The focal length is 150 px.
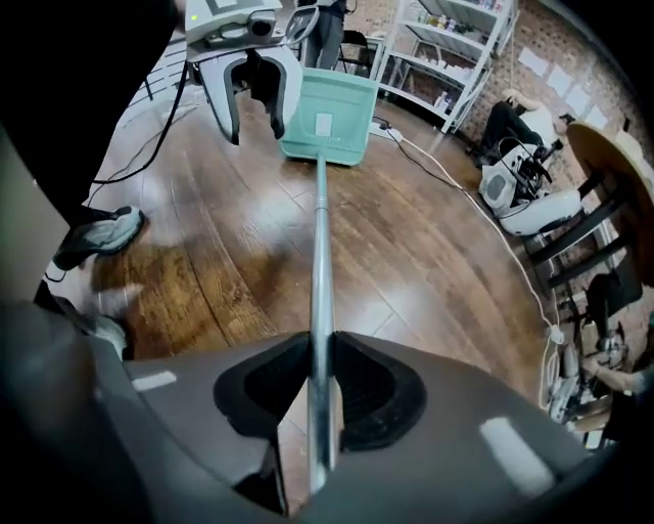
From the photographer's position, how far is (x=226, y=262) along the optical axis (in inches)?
8.50

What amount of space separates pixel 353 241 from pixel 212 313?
0.251 meters

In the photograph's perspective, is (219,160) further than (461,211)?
No

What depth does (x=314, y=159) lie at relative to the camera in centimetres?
35.3

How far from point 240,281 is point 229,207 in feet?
0.504

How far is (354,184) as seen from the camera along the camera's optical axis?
0.339 meters

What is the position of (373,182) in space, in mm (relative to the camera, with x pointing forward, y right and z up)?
(356, 122, 191)

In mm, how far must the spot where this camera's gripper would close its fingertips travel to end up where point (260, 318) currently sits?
121

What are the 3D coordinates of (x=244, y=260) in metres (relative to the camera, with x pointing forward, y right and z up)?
(0.223, -0.124, -0.003)

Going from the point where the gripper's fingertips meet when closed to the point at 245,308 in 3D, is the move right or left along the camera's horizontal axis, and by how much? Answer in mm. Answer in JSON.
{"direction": "left", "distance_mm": 102}

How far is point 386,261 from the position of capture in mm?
263

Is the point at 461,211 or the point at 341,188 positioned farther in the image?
the point at 461,211

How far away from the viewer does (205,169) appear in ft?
0.978

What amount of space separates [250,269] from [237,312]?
0.214 feet

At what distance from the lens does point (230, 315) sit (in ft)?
0.609

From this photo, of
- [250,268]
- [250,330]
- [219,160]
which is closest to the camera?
[250,330]

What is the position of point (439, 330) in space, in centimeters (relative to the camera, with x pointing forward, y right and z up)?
(22.2, 20.4, -12.7)

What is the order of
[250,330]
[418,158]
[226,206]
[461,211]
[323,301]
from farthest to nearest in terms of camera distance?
[418,158] > [461,211] > [226,206] > [250,330] > [323,301]

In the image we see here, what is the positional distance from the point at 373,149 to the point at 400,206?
26.1 centimetres

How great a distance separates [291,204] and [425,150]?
0.716 m

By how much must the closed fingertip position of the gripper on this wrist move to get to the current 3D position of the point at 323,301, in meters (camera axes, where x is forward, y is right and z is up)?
(0.015, 0.006, 0.019)

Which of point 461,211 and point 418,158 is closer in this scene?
point 461,211

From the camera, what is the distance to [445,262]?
287 millimetres

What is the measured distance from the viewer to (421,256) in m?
0.281

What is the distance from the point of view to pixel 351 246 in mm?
265

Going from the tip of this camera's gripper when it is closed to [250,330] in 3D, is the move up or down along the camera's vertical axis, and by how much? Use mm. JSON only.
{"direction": "down", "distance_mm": 42}

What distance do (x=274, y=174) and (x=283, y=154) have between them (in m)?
0.096
